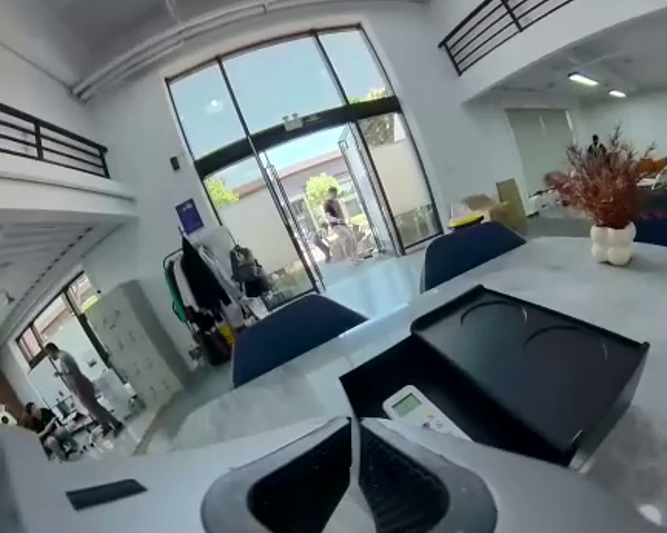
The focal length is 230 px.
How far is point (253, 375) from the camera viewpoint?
1.671 ft

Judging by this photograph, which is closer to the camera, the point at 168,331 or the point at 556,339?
the point at 556,339

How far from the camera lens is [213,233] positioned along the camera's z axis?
311.0cm

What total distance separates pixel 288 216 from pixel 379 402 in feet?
11.950

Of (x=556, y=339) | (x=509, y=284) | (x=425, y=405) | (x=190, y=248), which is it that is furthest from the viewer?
(x=190, y=248)

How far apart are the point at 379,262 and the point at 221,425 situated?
3.873m

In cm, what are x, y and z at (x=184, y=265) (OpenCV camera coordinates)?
(-197.4, -6.5, 286.0)

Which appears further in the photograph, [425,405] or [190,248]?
[190,248]

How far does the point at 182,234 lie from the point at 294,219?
1662mm

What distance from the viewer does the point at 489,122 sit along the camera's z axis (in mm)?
3451

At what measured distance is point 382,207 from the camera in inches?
150.54

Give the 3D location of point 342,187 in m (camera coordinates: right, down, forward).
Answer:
(0.141, -1.312, 3.838)

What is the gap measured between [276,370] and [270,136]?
376.7 centimetres

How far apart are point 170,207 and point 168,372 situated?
8.607 feet

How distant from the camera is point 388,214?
3.839 meters

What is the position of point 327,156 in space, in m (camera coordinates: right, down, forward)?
(-0.115, -1.793, 3.723)

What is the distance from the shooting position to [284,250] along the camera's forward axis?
3.737 meters

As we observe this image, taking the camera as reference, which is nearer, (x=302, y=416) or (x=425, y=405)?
(x=425, y=405)

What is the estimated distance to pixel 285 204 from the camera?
3.653m

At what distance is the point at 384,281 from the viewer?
3.215m

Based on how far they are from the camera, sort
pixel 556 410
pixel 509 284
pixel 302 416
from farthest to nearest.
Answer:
pixel 509 284 > pixel 302 416 > pixel 556 410

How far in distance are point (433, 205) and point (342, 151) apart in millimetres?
1788

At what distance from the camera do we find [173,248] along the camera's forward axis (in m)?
3.249
